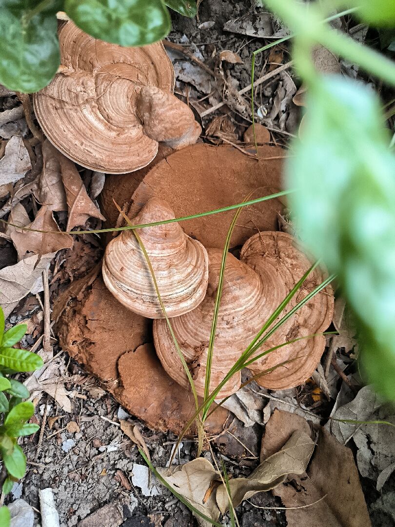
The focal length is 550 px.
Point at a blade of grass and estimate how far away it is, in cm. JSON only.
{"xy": [219, 300], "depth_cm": 30.6}
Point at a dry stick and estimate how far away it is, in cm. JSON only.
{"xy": [249, 87], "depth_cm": 39.4}
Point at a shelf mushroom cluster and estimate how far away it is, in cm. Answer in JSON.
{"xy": [237, 302], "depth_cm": 32.2}
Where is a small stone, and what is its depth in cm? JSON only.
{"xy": [144, 480], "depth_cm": 35.2}
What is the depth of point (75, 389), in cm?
35.6
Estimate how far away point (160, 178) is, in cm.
34.3
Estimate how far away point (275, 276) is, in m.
0.336
